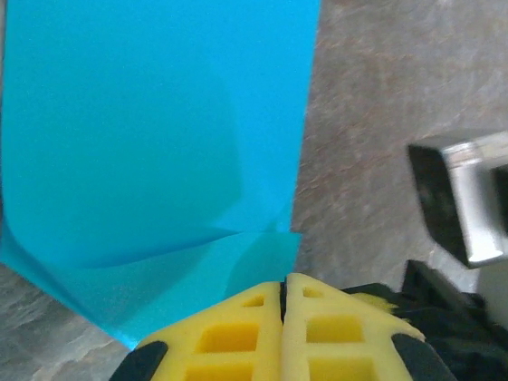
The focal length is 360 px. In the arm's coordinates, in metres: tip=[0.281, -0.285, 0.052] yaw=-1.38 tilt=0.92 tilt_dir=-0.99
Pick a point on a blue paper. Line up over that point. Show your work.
Blue paper: at (158, 63)
Going straight down, the gripper lands at: (205, 261)
Offset right in the picture ≈ -0.011 m
Offset up in the picture ≈ 0.063 m
Picture right, in the arm's axes = (cos(yaw), sin(yaw)) = (cos(-1.38), sin(-1.38)) = (0.190, -0.982)
Picture up, in the arm's axes = (-sin(yaw), cos(yaw)) = (0.982, 0.190)
Move = offset right · picture right + offset up · picture up = -0.011 · (0.190, -0.982) + 0.063 · (0.982, 0.190) = (0.060, 0.023) m
New position = tip + move = (0.281, -0.285) + (0.060, 0.023) = (0.341, -0.262) m
Length of the move = √(0.060² + 0.023²) = 0.064 m
Lined up to begin with (within 0.02 m)? 0.064 ≥ 0.02, so no
